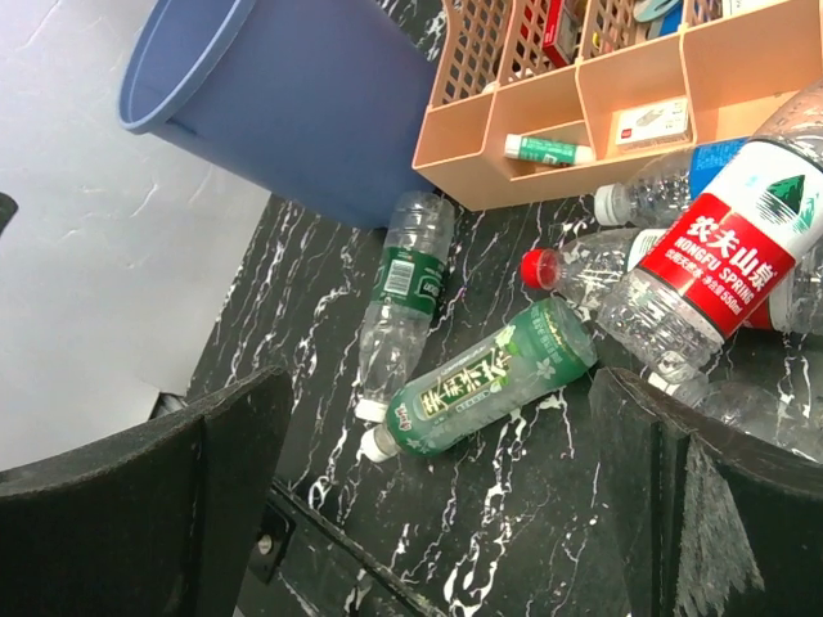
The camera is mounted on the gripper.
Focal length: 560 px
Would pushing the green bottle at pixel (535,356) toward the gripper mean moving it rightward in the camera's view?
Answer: no
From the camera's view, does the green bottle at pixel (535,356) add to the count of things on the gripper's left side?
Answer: no
